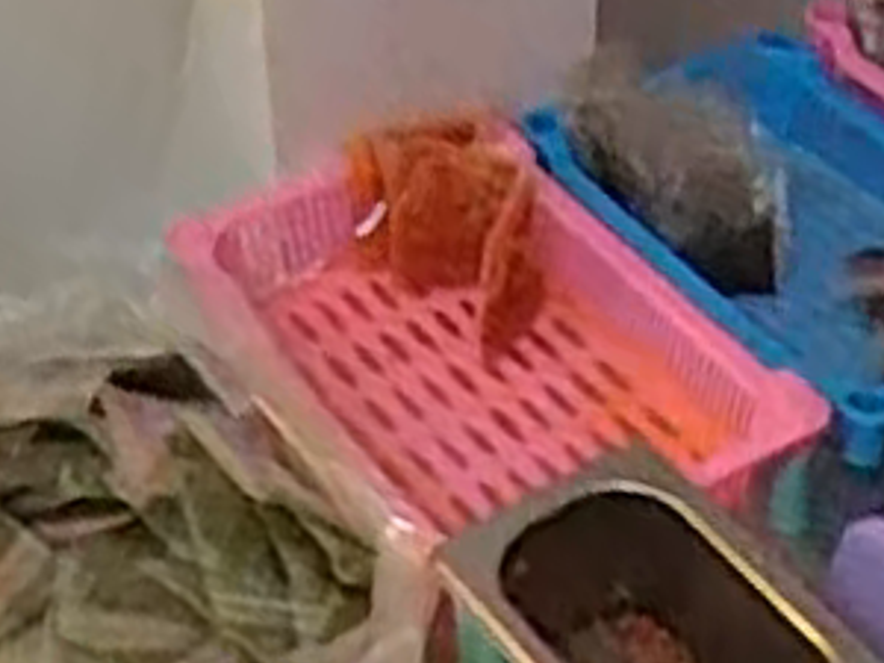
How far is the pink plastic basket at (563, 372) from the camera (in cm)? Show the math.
Edges: (330, 155), (743, 506)
Real span ≈ 25.6 cm
Apparent span = √((743 − 330)² + (506 − 155)²) = 542 px
Focal length ≈ 1960 px
Depth = focal length × real span ÷ apparent span = 1960 × 25.6 ÷ 542 = 92.6 cm
